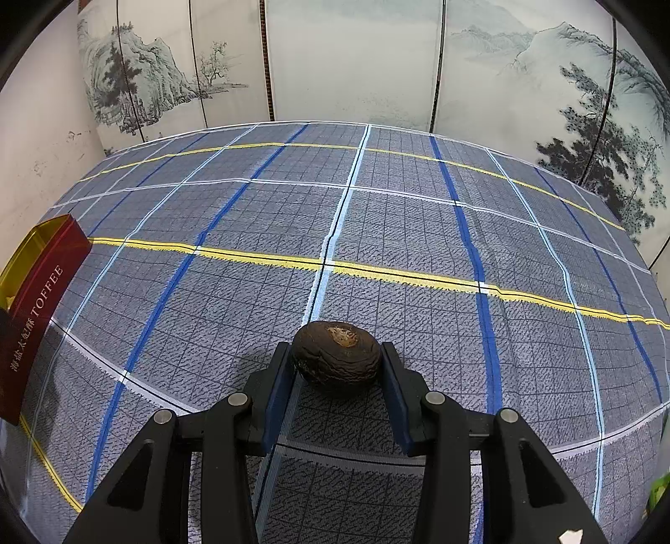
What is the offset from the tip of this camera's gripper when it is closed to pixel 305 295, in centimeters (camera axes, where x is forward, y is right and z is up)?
(2.4, -1.7, 3.0)

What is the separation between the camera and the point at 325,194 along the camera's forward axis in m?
0.224

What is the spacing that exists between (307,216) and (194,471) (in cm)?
19.2

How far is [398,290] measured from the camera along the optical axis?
0.506 feet

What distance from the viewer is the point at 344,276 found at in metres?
0.162

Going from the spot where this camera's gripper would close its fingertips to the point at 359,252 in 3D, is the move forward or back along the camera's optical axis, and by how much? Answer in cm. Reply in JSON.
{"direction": "forward", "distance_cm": 4.6}

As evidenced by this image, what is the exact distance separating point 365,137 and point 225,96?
0.790m

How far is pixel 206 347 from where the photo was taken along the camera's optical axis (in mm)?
131

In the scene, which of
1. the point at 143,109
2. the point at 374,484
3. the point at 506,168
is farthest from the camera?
the point at 143,109

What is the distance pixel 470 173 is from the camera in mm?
269

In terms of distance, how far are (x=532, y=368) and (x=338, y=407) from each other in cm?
11.8

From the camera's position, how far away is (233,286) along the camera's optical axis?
15.8cm

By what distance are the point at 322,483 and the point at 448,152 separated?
39.5 centimetres

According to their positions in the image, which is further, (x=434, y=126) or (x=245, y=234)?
(x=434, y=126)

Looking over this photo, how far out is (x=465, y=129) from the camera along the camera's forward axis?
563 mm

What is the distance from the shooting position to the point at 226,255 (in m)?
0.176

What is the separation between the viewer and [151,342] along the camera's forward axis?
0.131 m

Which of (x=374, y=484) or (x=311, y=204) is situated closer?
(x=374, y=484)

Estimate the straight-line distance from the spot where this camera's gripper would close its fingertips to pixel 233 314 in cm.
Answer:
6.4

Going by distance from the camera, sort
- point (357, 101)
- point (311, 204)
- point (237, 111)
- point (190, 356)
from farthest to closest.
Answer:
point (237, 111) → point (357, 101) → point (311, 204) → point (190, 356)

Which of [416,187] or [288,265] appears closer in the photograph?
[288,265]

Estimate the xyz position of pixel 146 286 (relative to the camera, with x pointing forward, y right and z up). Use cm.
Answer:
(15.9, -14.1, -0.2)

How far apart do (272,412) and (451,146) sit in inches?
16.41

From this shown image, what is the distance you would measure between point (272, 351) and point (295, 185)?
17.1cm

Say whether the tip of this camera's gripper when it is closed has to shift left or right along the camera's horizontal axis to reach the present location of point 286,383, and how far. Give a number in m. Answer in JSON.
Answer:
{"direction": "left", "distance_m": 0.019}

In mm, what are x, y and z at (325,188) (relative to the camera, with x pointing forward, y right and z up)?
(231, -6, 90)

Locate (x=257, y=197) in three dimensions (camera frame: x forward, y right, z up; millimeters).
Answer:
(226, -71, 82)
